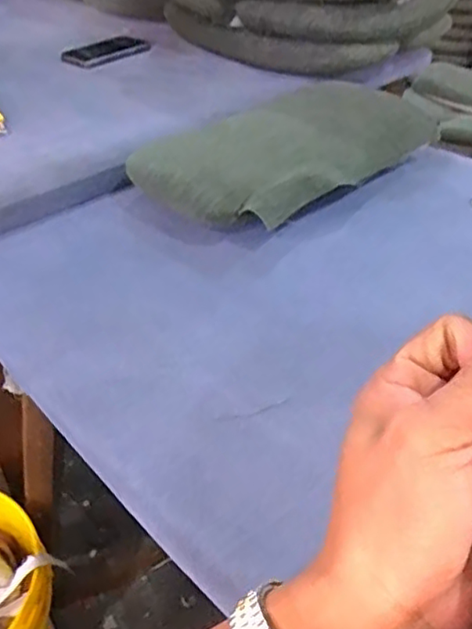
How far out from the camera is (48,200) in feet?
2.64

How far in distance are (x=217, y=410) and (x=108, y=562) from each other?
0.86m

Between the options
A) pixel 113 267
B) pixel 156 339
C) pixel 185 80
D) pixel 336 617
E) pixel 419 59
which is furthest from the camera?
pixel 419 59

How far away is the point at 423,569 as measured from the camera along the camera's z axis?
0.635 feet

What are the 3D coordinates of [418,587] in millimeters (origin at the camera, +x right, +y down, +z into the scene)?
(58, 86, 194)

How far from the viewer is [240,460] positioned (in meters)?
0.51

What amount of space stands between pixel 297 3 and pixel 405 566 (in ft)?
3.27

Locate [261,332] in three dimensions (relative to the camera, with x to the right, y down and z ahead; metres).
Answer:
(0.025, 0.018, 0.625)

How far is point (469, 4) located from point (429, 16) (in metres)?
1.47

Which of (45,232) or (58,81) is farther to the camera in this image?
(58,81)

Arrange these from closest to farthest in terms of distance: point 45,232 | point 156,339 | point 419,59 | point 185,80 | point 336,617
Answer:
point 336,617, point 156,339, point 45,232, point 185,80, point 419,59

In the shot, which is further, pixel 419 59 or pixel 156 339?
pixel 419 59

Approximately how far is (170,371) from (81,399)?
0.283 ft

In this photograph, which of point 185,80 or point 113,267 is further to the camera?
point 185,80

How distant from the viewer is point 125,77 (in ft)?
3.57

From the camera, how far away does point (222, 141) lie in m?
0.79

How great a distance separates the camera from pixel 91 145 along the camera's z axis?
0.89 m

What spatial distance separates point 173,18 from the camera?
1.19m

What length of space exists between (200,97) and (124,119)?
0.515 feet

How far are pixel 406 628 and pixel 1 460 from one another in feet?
3.10

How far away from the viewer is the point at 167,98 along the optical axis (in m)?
1.03

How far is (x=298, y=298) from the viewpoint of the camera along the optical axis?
670 millimetres

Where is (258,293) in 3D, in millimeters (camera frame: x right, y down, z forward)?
(24, -21, 674)
